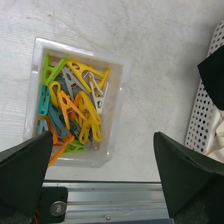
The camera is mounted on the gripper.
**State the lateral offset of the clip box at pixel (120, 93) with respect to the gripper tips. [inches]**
0.7 inches to the right

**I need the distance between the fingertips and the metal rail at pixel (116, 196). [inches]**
10.5 inches

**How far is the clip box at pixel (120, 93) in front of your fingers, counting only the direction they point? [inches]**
3.7 inches

